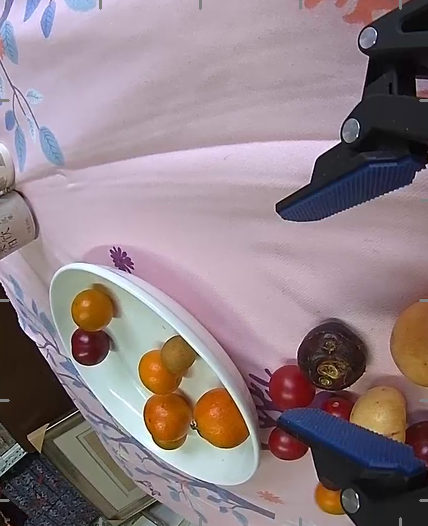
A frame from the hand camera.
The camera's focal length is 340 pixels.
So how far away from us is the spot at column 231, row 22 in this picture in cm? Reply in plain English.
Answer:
By my estimate, the spot at column 231, row 22 is 12.8 cm from the camera.
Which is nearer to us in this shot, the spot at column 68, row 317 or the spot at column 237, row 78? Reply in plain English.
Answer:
Looking at the spot at column 68, row 317 and the spot at column 237, row 78, what sits nearer the lens is the spot at column 237, row 78.
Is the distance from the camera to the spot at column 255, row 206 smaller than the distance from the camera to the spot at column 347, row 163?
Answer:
No
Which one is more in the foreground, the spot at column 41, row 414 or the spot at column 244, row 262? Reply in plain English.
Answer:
In this photo, of the spot at column 41, row 414 and the spot at column 244, row 262, the one closer to the camera is the spot at column 244, row 262.
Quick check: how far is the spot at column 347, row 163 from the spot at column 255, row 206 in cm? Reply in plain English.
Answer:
The real-world distance between the spot at column 347, row 163 and the spot at column 255, row 206 is approximately 9.6 cm.
